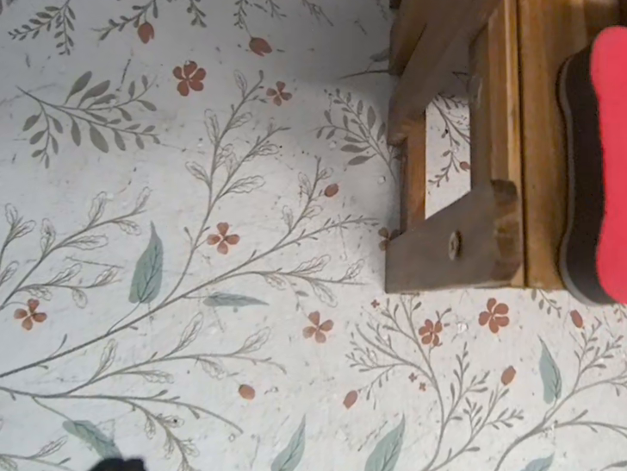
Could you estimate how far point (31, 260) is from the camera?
295 millimetres

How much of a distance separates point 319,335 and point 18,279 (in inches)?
5.43

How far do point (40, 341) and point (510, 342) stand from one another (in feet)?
0.732

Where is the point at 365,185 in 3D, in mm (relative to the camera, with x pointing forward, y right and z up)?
(306, 30, 26)

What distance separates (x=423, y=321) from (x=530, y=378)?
6.4 cm

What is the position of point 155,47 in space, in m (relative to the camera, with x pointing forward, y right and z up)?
(0.306, -0.078, 0.092)

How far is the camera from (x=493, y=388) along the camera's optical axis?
0.978ft

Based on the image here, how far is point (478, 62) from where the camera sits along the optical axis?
0.170m

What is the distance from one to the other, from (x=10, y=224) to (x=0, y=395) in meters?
0.070

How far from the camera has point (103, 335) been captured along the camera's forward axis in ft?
0.961

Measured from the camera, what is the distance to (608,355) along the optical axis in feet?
0.992

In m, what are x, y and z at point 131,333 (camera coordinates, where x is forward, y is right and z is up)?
(0.294, -0.080, -0.040)

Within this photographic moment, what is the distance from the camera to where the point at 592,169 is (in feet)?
0.464

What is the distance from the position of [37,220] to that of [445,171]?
20.0 cm

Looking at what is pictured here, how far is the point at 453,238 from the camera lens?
0.551 ft

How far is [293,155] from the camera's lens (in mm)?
305

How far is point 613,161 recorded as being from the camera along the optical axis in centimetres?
13.7

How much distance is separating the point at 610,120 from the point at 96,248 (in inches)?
9.37
